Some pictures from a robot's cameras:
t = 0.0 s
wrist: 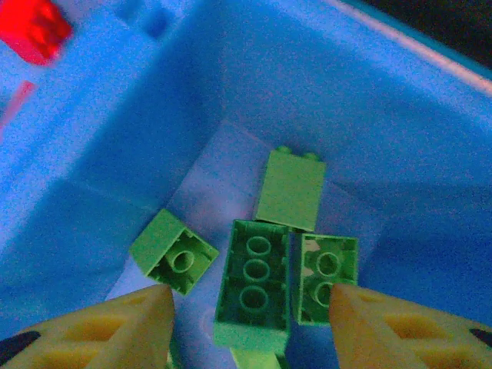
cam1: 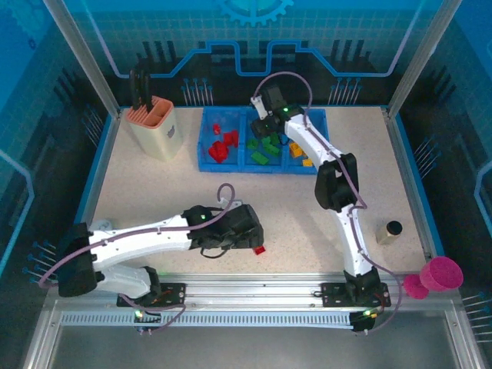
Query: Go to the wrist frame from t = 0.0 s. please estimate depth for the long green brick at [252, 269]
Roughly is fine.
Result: Depth: 147 millimetres.
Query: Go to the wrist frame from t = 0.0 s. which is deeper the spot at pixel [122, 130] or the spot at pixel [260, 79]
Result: The spot at pixel [260, 79], by depth.
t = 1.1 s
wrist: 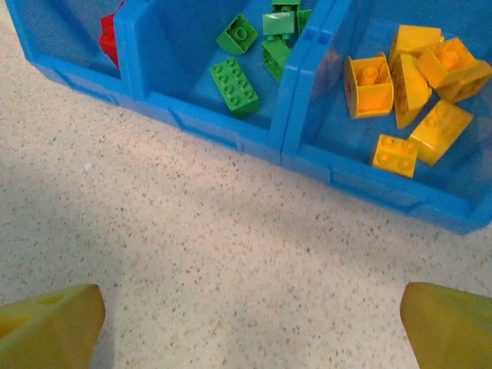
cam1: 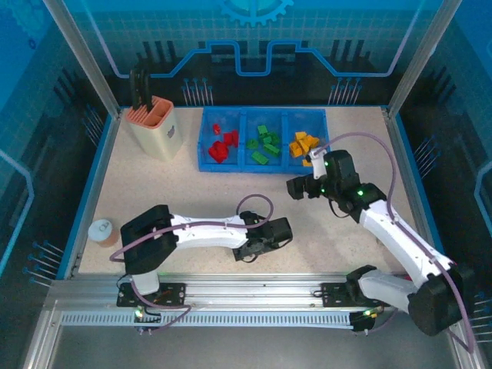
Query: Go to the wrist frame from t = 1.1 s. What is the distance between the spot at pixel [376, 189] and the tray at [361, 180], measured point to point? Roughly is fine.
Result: It's about 13 millimetres.
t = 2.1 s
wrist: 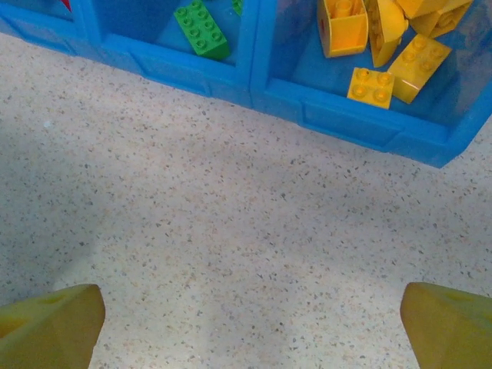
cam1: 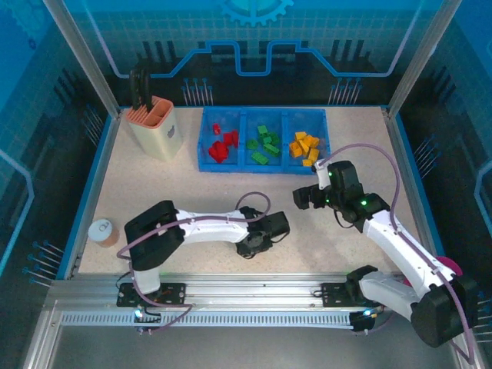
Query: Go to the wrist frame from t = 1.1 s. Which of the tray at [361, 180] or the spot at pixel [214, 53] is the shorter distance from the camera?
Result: The tray at [361, 180] is closest.
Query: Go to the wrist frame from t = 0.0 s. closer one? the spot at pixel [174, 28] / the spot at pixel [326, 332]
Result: The spot at pixel [174, 28] is closer.
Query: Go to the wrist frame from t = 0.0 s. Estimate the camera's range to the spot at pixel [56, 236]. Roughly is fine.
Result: The spot at pixel [56, 236] sits about 92 millimetres away.
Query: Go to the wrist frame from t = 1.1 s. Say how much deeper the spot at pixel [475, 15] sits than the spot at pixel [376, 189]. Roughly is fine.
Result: Approximately 58 millimetres.
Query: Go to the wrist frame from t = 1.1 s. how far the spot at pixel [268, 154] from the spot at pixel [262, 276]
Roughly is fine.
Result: Around 106 millimetres.
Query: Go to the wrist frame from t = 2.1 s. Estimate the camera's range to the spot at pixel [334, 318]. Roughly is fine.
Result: 221 millimetres.
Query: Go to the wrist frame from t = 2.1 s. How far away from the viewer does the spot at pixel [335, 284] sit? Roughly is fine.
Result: I'd estimate 228 millimetres.
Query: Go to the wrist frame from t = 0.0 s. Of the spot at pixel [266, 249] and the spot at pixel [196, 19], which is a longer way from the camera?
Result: That would be the spot at pixel [266, 249].
